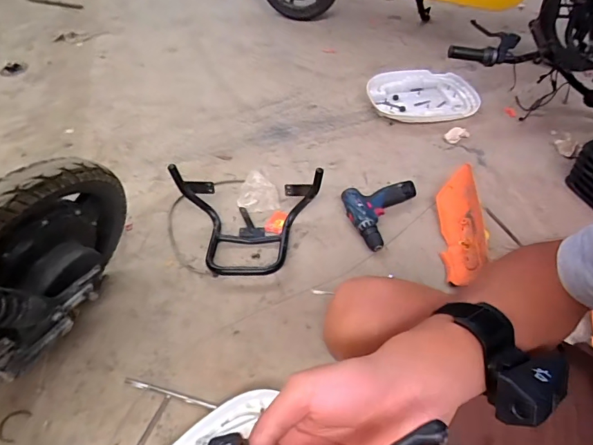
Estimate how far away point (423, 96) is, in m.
1.377
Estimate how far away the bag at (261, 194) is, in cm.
107.1
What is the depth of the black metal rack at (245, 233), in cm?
92.2
